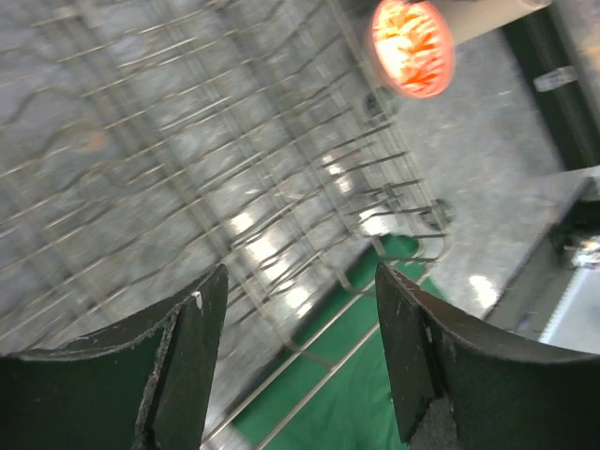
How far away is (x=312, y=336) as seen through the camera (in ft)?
1.170

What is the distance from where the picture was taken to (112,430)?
0.213 ft

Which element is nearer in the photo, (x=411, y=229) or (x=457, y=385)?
(x=457, y=385)

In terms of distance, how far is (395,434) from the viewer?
0.396 meters

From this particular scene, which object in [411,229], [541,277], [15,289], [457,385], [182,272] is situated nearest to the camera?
[457,385]

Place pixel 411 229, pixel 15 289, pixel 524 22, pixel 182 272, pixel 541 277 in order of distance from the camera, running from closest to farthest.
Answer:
pixel 15 289 → pixel 182 272 → pixel 411 229 → pixel 524 22 → pixel 541 277

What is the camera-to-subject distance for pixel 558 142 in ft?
2.049

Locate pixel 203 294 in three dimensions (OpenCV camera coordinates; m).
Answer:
(-0.032, 0.022, 0.115)

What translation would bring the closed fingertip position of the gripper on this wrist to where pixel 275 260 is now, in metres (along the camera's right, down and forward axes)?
(-0.028, 0.015, 0.215)

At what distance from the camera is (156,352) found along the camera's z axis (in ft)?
0.260

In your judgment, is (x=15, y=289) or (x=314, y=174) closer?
(x=15, y=289)

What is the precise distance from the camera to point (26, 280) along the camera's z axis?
0.266 metres

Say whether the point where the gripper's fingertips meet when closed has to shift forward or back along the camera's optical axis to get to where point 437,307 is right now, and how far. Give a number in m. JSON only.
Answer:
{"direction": "back", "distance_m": 0.052}

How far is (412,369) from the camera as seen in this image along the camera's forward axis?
98mm

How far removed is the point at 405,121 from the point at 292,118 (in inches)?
6.45

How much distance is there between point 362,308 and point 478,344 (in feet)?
1.046

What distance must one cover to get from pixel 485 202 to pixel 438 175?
104 mm

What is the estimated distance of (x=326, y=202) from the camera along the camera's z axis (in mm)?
399

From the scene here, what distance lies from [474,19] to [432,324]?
18.33 inches

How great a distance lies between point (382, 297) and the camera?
0.133 meters

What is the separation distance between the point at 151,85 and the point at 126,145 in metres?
0.059

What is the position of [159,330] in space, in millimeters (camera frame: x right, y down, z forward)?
(-33, 24, 83)

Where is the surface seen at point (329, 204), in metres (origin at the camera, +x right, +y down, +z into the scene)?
(0.026, -0.023, 0.401)

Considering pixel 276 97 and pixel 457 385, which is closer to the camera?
pixel 457 385

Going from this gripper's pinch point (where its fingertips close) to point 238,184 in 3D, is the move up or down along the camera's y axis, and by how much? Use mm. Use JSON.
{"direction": "up", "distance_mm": 59}

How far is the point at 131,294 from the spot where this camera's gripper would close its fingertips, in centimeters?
20.9

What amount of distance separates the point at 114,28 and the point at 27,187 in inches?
5.88
